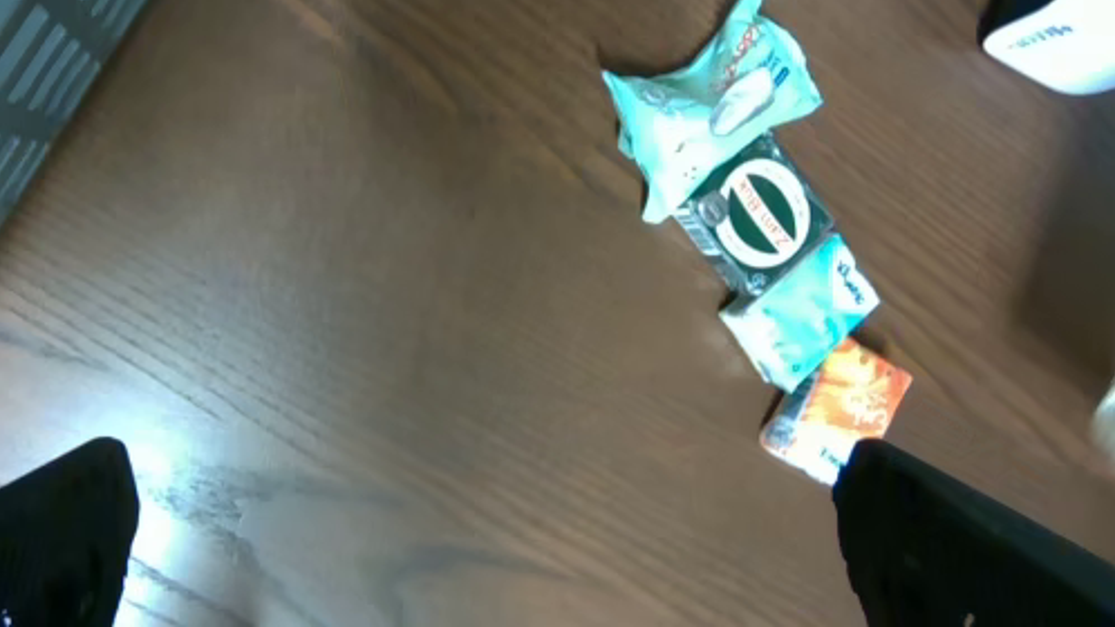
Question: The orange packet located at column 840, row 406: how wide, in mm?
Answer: Probably around 49 millimeters.

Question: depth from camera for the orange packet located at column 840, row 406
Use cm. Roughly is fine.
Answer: Approximately 38 centimeters.

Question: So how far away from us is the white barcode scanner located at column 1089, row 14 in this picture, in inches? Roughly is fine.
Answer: It's 15 inches away.

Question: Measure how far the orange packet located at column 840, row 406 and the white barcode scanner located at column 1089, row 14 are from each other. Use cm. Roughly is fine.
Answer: Around 25 centimeters.

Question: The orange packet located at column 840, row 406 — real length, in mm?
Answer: Around 72 millimeters, longest side.

